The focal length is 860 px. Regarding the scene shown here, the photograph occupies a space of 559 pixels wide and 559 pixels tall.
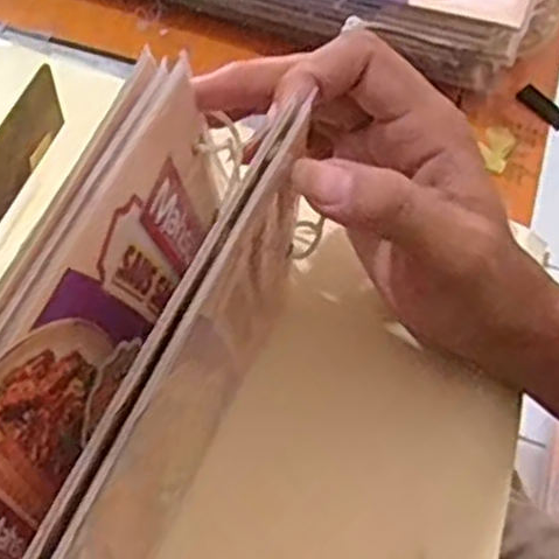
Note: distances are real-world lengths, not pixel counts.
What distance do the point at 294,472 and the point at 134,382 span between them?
13.9 cm

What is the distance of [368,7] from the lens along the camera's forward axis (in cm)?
45.6

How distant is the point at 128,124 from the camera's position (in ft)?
0.98

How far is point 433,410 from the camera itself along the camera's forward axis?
15.75 inches

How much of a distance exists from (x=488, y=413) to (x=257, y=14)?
9.70 inches

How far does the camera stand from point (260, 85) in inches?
13.57

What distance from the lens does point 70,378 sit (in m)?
0.30

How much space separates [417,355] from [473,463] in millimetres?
52

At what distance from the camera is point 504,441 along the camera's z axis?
0.40 meters

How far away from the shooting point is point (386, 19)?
458 millimetres

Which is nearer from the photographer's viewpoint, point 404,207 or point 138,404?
point 138,404

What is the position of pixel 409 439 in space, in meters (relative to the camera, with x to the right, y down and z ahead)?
(0.055, 0.069, 0.392)

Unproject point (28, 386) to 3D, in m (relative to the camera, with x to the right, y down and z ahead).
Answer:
(-0.081, 0.035, 0.272)

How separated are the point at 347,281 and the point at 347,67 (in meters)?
0.12

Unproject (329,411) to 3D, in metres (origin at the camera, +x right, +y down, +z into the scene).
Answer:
(0.021, 0.058, 0.393)

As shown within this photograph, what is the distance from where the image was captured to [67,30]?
509 mm

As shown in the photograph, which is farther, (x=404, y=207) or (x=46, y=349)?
(x=404, y=207)

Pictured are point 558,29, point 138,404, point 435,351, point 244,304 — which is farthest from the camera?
point 558,29

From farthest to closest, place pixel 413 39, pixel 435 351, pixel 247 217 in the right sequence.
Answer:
pixel 413 39 → pixel 435 351 → pixel 247 217

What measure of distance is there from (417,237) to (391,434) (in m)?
0.11

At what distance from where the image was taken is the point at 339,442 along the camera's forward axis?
0.39 m

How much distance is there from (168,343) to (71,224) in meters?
0.06

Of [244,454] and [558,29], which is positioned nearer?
[244,454]
